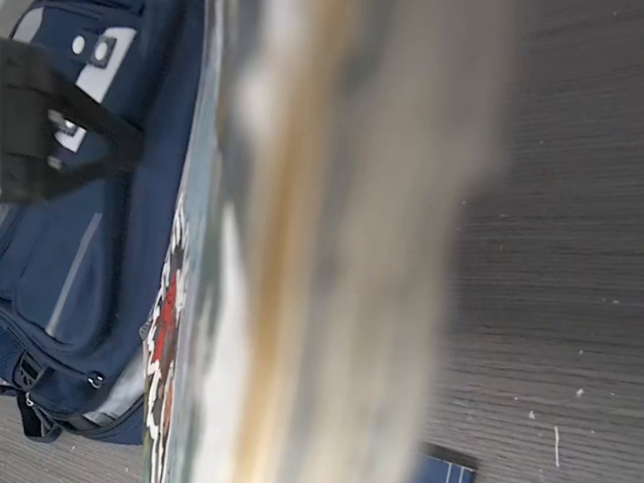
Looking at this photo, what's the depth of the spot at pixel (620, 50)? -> It's 0.330 meters away.
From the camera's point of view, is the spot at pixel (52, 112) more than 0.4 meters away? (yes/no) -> no
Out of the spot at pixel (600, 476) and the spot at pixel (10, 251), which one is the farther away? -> The spot at pixel (10, 251) is the more distant one.
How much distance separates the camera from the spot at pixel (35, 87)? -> Looks like 0.240 meters.
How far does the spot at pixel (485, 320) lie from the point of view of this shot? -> I'd estimate 0.310 meters.
